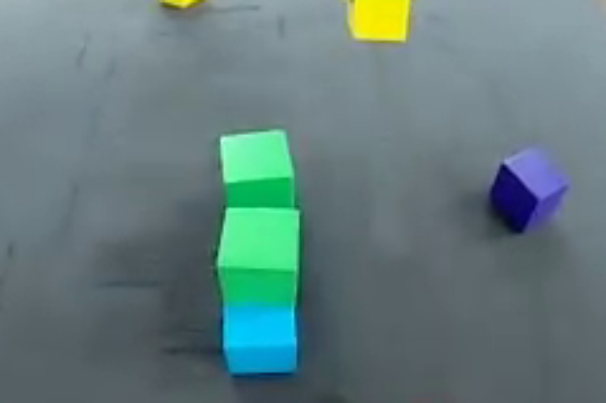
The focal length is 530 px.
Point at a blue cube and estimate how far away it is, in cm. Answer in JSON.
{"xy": [262, 335], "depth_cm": 21.8}
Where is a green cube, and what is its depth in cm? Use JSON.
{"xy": [262, 234], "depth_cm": 21.2}
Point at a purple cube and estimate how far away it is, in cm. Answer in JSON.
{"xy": [526, 196], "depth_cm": 25.1}
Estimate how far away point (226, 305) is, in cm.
22.8
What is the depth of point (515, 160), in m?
0.26
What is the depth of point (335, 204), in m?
0.29
